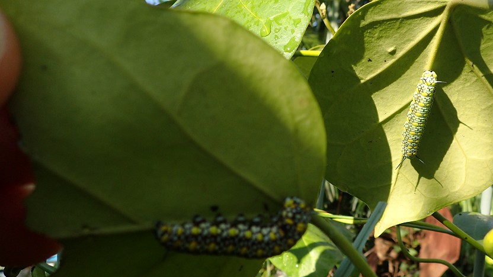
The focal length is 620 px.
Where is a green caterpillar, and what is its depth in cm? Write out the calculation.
Location: (237, 234)
Edges: (159, 241), (306, 226)
Size in the image = √((306 - 159)² + (241 - 226)²) = 148 px
True size ≈ 3.2 cm
Distance = focal length · true size / size in the image = 620 · 3.2 / 148 = 13.4 cm
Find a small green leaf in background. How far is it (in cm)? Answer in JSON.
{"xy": [491, 221], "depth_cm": 22.5}
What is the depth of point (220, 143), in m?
0.131
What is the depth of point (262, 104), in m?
0.130
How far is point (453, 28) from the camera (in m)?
0.179
